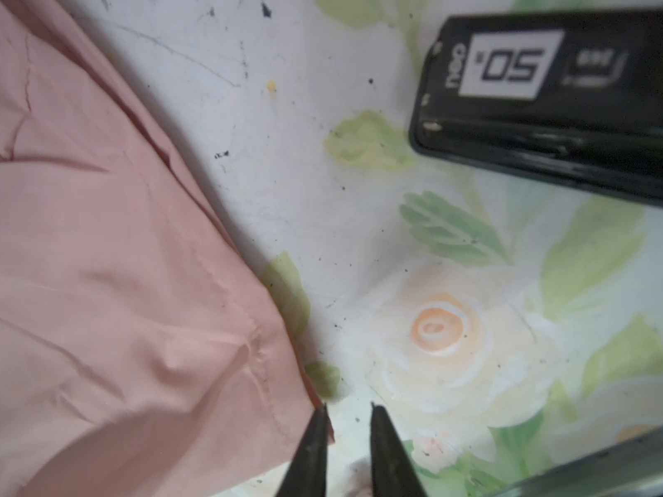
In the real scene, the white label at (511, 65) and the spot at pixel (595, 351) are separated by 11.2 cm, point to point.
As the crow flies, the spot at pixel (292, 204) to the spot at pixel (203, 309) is 7.3 cm.
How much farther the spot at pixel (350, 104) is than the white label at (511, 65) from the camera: 5.0 cm.
